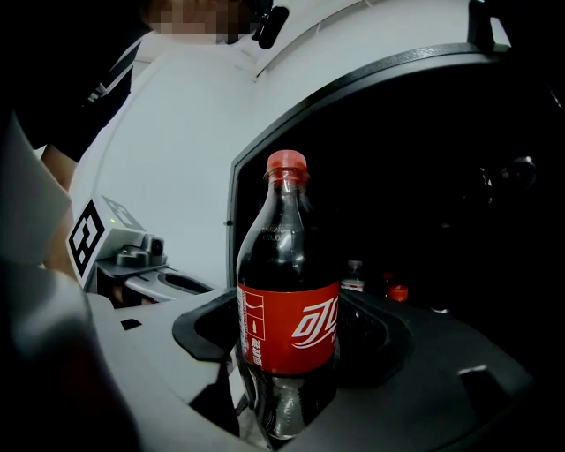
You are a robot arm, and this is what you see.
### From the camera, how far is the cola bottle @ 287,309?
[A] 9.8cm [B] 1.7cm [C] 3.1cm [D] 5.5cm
D

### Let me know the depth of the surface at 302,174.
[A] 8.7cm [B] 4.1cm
A

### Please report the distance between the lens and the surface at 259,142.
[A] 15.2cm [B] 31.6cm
A

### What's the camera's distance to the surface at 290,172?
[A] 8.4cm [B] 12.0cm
A

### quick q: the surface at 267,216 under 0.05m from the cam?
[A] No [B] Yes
A

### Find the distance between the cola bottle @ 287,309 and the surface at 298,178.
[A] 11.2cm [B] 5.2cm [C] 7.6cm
C

